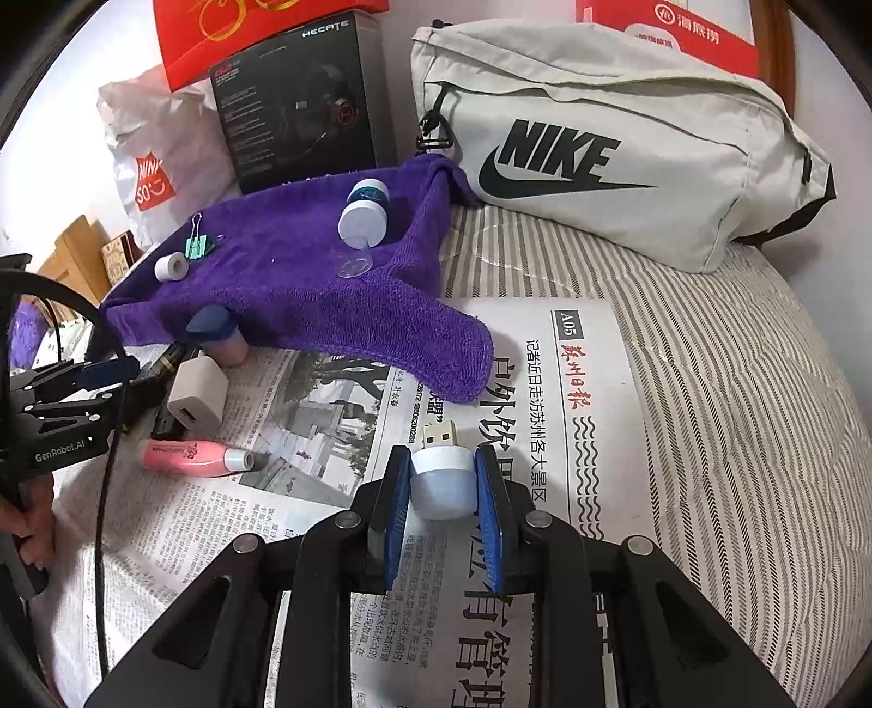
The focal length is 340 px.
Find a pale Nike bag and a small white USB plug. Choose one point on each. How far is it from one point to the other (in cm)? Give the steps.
Pale Nike bag: at (611, 141), depth ≈ 17.0 cm
Small white USB plug: at (443, 480), depth ≈ 10.6 cm
Gap across the image ≈ 22.7 cm
Depth gap = 17.0 - 10.6 = 6.4 cm
Straight-line distance = √(gap across the image² + depth gap²) = √(22.7² + 6.4²) = 23.6 cm
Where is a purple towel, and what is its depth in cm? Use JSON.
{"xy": [305, 294], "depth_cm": 15.1}
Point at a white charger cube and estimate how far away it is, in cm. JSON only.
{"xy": [195, 400], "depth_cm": 13.1}
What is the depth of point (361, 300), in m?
0.145
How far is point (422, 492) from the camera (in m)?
0.107
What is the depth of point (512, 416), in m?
0.138
